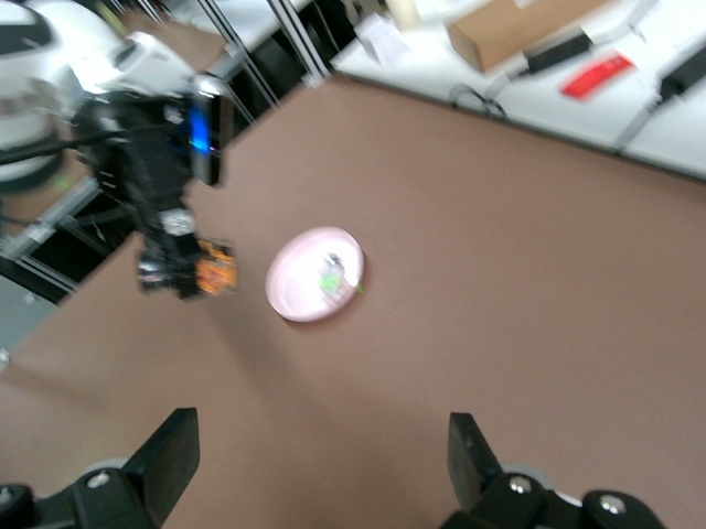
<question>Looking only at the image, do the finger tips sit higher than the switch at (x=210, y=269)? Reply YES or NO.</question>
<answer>NO</answer>
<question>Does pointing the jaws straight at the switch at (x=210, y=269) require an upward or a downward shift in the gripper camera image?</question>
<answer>up</answer>
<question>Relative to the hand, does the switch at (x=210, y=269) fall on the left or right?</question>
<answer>left</answer>
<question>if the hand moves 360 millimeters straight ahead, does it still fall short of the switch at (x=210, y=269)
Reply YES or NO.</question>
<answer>NO</answer>
